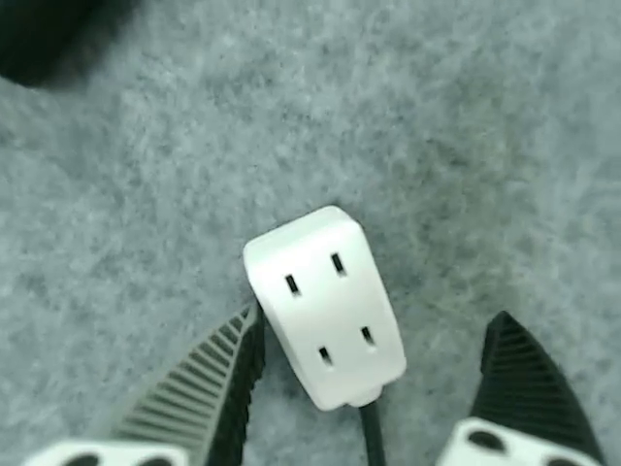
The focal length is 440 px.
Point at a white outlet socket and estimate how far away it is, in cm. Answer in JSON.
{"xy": [324, 320], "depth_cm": 10.5}
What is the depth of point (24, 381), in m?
0.118
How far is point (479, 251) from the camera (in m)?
0.141
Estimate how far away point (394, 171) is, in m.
0.131
